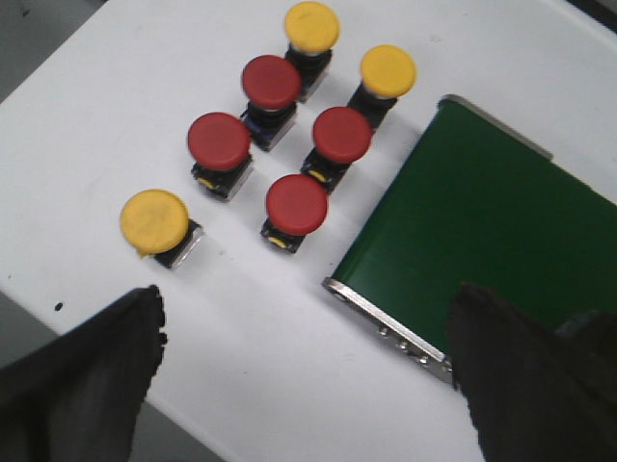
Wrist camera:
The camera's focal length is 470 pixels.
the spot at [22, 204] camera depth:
33.9 centimeters.
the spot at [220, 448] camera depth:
31.6 centimeters.
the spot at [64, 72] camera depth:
36.9 centimeters.
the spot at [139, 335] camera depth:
10.1 centimeters.
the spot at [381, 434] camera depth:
33.0 centimeters.
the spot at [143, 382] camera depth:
10.5 centimeters.
